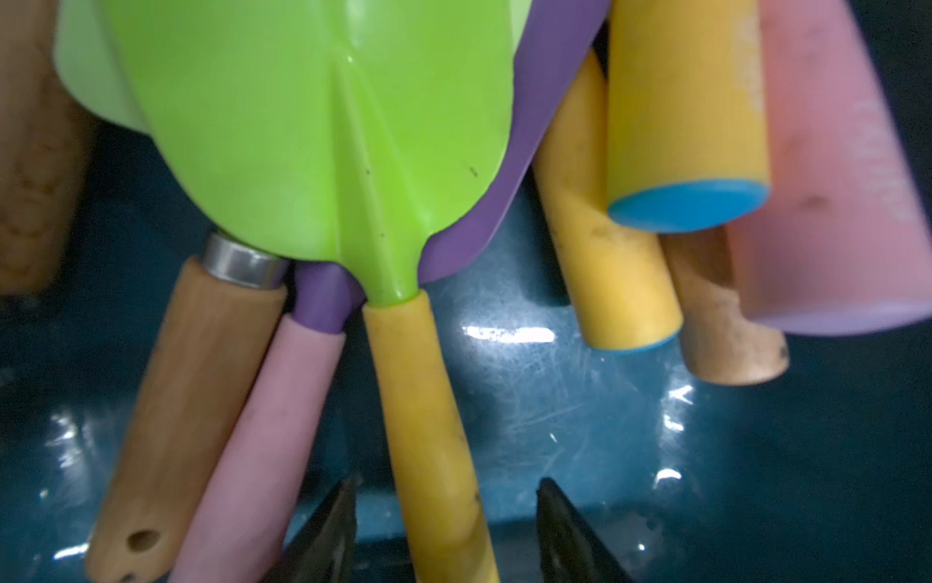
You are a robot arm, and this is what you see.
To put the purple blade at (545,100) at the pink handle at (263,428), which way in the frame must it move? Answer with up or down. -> down
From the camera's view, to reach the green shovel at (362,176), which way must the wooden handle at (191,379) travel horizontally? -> right
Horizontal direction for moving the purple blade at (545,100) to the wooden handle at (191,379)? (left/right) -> left
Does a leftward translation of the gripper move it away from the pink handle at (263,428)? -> No.
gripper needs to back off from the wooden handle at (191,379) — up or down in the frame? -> down
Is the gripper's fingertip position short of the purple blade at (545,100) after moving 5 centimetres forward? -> No.
